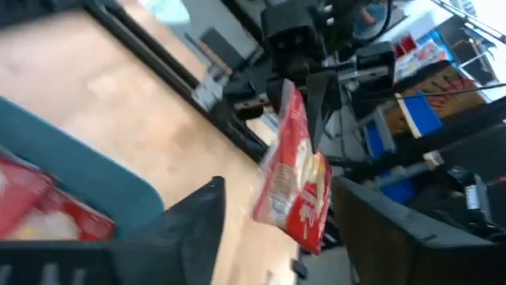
Question: In a straight line, how far is the red snack packet at [25, 183] from the fingertips in cm? Reply in plain English.
Answer: The gap from the gripper tips to the red snack packet at [25, 183] is around 32.5 centimetres.

